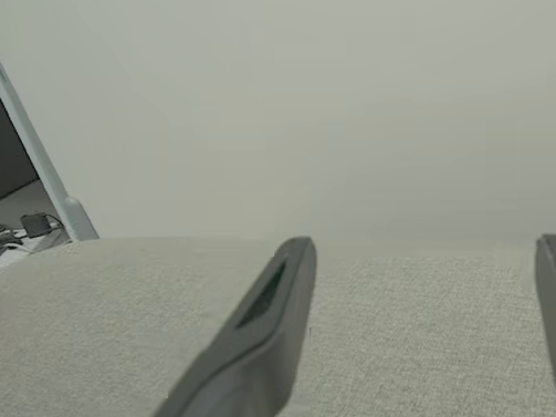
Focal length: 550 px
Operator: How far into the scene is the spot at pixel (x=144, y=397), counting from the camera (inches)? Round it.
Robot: That's 12 inches.
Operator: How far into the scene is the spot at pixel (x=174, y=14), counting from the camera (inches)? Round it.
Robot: That's 32 inches.
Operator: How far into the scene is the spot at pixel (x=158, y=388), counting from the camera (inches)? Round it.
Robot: That's 12 inches.
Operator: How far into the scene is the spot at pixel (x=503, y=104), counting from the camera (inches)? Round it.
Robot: That's 24 inches.
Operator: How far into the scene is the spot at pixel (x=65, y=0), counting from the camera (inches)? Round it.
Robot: That's 36 inches.
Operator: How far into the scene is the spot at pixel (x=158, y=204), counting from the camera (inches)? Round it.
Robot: That's 41 inches.
